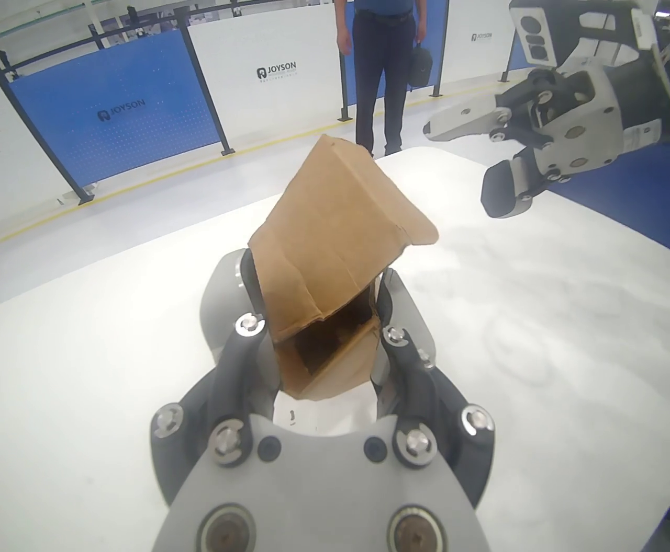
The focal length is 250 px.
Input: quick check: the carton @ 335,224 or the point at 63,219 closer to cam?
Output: carton @ 335,224
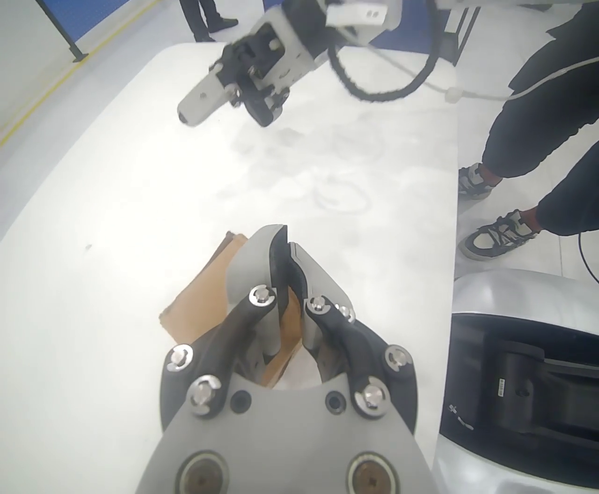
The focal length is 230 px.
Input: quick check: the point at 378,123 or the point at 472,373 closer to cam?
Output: point at 378,123
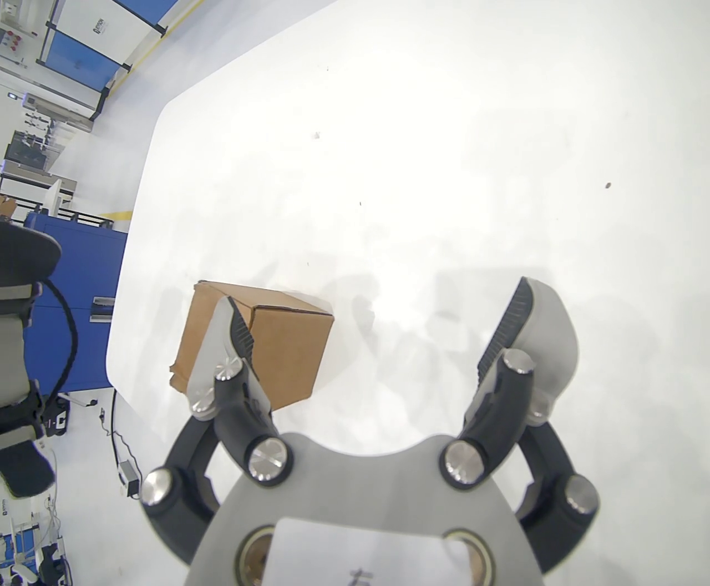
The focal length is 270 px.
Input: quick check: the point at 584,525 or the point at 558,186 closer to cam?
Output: point at 584,525
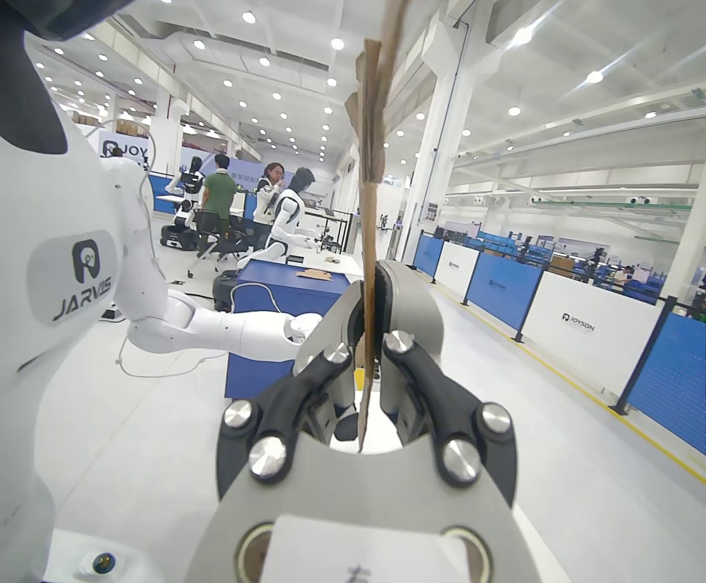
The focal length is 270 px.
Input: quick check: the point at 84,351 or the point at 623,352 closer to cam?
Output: point at 84,351
